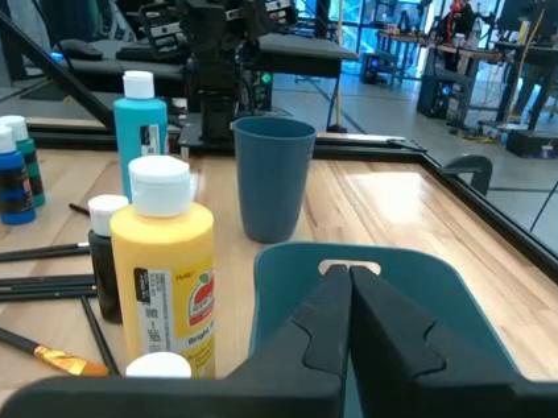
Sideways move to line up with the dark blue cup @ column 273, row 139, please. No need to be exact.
left 5 cm
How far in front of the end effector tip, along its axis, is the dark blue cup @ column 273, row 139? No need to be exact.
31 cm
